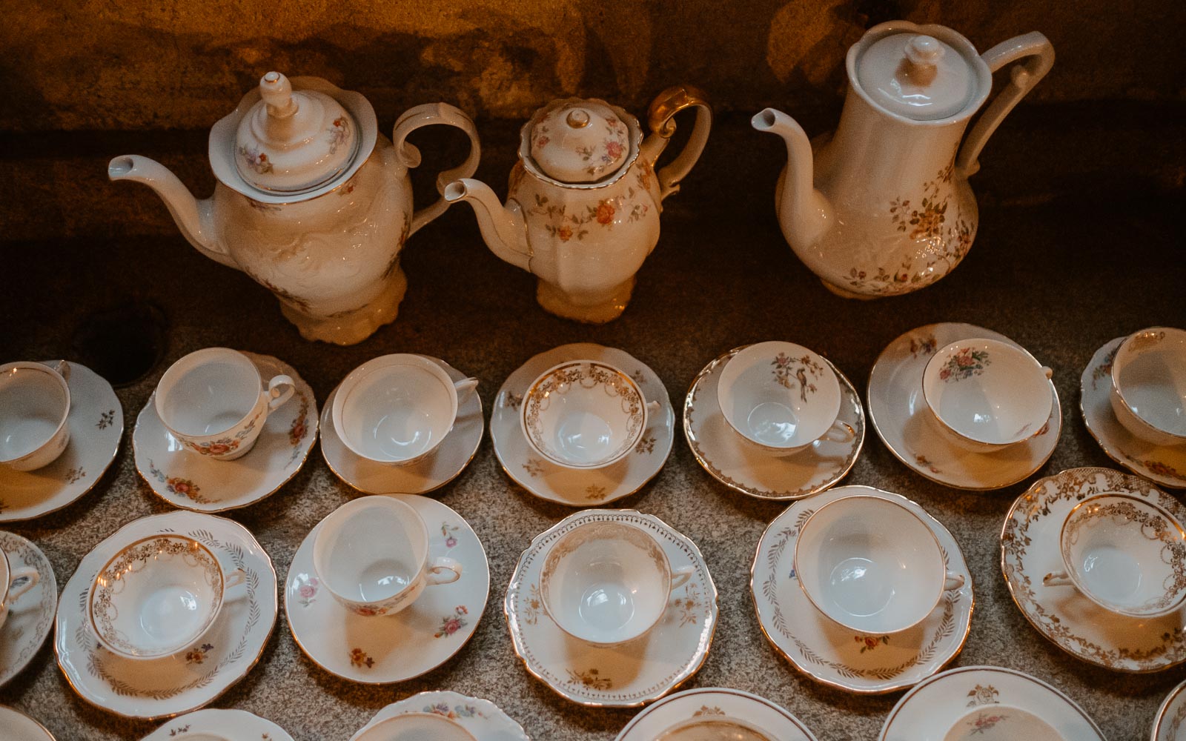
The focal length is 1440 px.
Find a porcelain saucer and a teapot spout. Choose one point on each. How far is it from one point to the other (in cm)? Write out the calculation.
Porcelain saucer: at (181, 668), depth ≈ 94.9 cm
Teapot spout: at (796, 181), depth ≈ 99.9 cm
Offset across the image ≈ 52.6 cm
Depth offset = 99.9 − 94.9 = 5.0 cm
Distance = √(offset across the image² + depth offset²) = √(52.6² + 5.0²) = 52.8 cm
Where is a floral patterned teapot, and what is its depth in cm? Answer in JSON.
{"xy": [311, 201], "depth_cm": 95.9}
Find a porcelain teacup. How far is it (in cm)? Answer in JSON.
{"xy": [871, 565], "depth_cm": 98.2}
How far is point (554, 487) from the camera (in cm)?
101.0
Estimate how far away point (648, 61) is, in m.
1.071
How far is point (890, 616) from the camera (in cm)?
95.9
